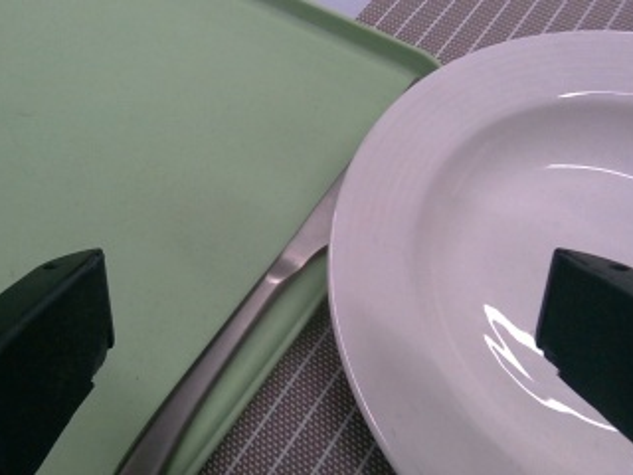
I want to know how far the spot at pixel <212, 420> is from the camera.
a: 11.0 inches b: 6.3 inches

b

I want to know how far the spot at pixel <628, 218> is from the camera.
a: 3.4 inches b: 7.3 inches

b

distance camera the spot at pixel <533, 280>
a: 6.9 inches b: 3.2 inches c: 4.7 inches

a

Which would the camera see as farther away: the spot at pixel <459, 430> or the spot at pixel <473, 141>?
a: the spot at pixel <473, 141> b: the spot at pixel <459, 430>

a

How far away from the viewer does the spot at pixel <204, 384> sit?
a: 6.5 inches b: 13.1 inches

a

